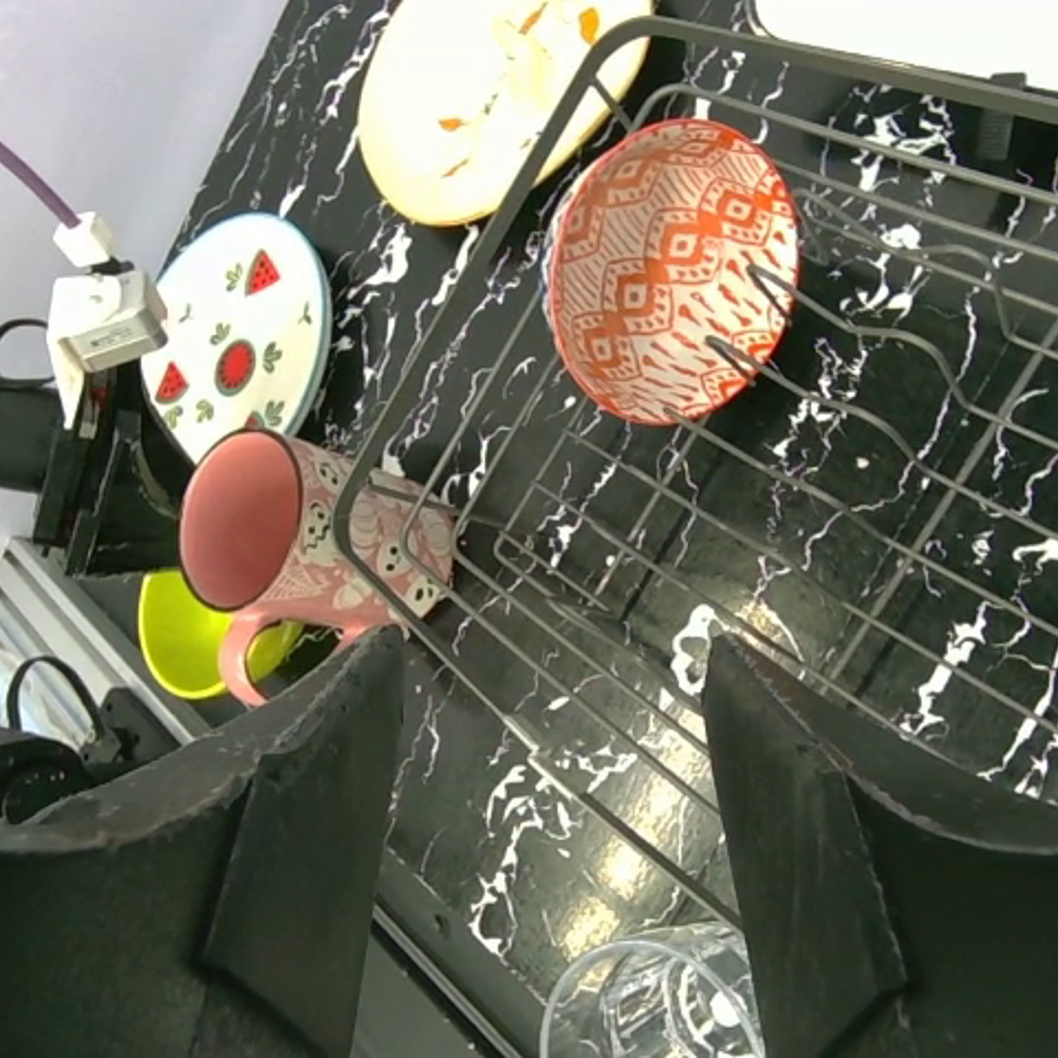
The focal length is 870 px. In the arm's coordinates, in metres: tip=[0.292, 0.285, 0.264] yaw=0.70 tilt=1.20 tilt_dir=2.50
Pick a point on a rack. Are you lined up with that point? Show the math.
Rack: at (970, 508)
Spot straight below the gripper: (861, 722)
Error right in the image ≈ 0.052 m
Error up in the image ≈ 0.083 m
Image right, in the arm's axes = (cos(yaw), sin(yaw)) = (cos(0.70), sin(0.70)) = (0.765, 0.644)
Image up, in the arm's axes = (-sin(yaw), cos(yaw)) = (-0.644, 0.765)
Move = error right × image right + error up × image up = 0.052 × (0.765, 0.644) + 0.083 × (-0.644, 0.765) = (-0.014, 0.097) m
Goal = tip + move = (0.292, 0.285) + (-0.014, 0.097) = (0.278, 0.382) m
Length of the move = √((-0.014)² + 0.097²) = 0.098 m
Lined up (within 0.02 m)? 0.098 ≥ 0.02, so no
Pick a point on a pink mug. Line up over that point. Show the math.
Pink mug: at (261, 556)
Spot straight below the gripper: (861, 722)
Error right in the image ≈ -0.238 m
Error up in the image ≈ 0.079 m
Image right, in the arm's axes = (cos(yaw), sin(yaw)) = (cos(0.70), sin(0.70)) = (0.765, 0.644)
Image up, in the arm's axes = (-sin(yaw), cos(yaw)) = (-0.644, 0.765)
Move = error right × image right + error up × image up = -0.238 × (0.765, 0.644) + 0.079 × (-0.644, 0.765) = (-0.233, -0.093) m
Goal = tip + move = (0.292, 0.285) + (-0.233, -0.093) = (0.059, 0.192) m
Length of the move = √((-0.233)² + (-0.093)²) = 0.251 m
Lined up already (within 0.02 m)? 0.251 ≥ 0.02, so no
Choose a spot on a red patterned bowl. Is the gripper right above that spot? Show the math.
Red patterned bowl: at (671, 219)
Spot straight below the gripper: (861, 722)
Error right in the image ≈ -0.045 m
Error up in the image ≈ 0.215 m
Image right, in the arm's axes = (cos(yaw), sin(yaw)) = (cos(0.70), sin(0.70)) = (0.765, 0.644)
Image up, in the arm's axes = (-sin(yaw), cos(yaw)) = (-0.644, 0.765)
Move = error right × image right + error up × image up = -0.045 × (0.765, 0.644) + 0.215 × (-0.644, 0.765) = (-0.173, 0.135) m
Goal = tip + move = (0.292, 0.285) + (-0.173, 0.135) = (0.119, 0.420) m
Length of the move = √((-0.173)² + 0.135²) = 0.219 m
Lined up (within 0.02 m)? 0.219 ≥ 0.02, so no
